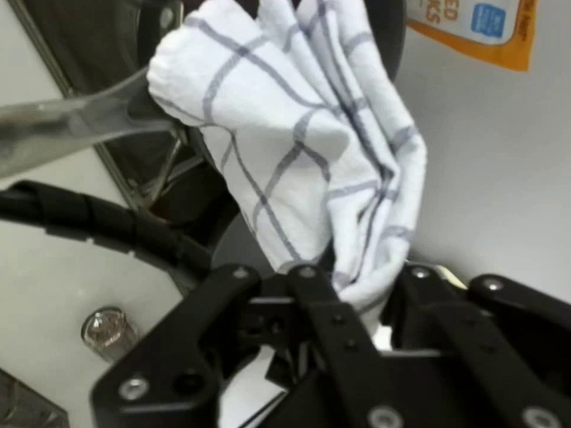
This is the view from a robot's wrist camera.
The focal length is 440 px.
depth excess of point (74, 366) over point (279, 201)	267 mm.
depth excess of point (18, 378) over point (473, 311)	290 mm.
depth excess of point (289, 214) over point (434, 370)	70 mm.
real distance point (434, 370) to point (289, 214)	83 mm.
distance from camera to point (448, 310)	105 mm.
point (18, 378) ↔ point (279, 201) distance	368 mm.
